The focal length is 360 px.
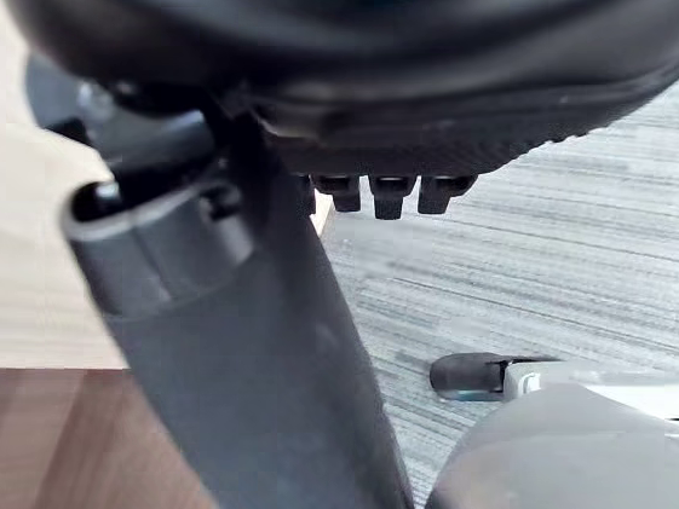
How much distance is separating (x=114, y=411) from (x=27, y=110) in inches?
24.42

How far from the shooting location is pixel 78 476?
27.02 inches

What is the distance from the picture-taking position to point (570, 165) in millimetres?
568

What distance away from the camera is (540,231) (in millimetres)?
559

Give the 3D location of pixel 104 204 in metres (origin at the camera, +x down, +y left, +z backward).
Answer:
(-0.007, 0.035, -0.057)

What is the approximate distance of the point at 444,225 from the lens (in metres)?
0.621

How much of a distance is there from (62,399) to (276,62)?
86.8cm

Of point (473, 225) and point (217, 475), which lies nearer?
point (217, 475)

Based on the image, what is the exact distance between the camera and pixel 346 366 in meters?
0.073

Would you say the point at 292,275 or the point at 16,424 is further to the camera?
the point at 16,424

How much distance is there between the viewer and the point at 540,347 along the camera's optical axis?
0.520 metres

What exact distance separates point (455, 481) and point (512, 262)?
505mm

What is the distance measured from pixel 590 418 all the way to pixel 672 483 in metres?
0.062

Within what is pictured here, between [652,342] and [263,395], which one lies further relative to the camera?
[652,342]

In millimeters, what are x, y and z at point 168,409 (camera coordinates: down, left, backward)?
(26, 28, -62)

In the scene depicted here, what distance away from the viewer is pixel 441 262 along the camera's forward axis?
60.7 cm

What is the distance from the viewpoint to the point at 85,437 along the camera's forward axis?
70.2cm

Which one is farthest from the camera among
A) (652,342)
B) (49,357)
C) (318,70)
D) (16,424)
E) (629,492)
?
(16,424)

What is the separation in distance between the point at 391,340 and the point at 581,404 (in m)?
0.435

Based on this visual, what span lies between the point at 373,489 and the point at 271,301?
52mm

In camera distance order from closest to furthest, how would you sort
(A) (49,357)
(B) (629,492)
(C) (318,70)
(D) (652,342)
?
(C) (318,70) < (B) (629,492) < (A) (49,357) < (D) (652,342)

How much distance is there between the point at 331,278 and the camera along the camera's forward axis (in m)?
0.075

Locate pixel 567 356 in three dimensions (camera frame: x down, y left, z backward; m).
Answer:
(0.146, -0.326, -0.504)
